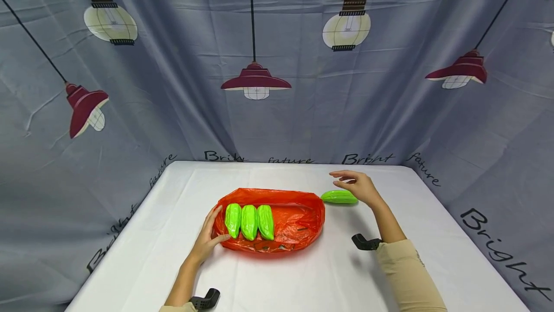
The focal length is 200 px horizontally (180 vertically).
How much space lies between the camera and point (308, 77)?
0.59 m

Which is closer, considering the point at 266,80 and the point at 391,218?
the point at 391,218

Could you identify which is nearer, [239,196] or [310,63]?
[310,63]

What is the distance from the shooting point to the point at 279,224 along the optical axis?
60.8 centimetres

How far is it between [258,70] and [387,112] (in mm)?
453

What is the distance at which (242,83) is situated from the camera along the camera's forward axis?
59.3 cm

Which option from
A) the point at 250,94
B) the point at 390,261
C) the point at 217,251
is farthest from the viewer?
the point at 250,94

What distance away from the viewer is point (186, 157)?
840 mm

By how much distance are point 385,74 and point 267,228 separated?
0.60 metres

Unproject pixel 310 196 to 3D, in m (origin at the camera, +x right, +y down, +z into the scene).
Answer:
(0.113, 0.132, 0.600)

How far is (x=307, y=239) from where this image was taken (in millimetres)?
508

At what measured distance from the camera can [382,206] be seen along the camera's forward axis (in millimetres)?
450

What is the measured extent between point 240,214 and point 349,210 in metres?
0.34

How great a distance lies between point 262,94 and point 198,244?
48.9 cm

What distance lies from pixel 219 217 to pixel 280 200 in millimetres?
190

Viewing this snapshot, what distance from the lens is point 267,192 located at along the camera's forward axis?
2.005 ft

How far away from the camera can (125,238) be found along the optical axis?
57.4 centimetres

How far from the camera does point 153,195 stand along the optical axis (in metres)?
0.70

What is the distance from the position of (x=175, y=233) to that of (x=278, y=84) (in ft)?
1.85

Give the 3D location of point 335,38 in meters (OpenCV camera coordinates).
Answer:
(0.163, -0.337, 0.526)

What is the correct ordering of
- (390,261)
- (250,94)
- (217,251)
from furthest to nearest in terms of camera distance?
(250,94) → (217,251) → (390,261)

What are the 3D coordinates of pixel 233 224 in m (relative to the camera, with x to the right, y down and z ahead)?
(-0.108, 0.209, 0.561)
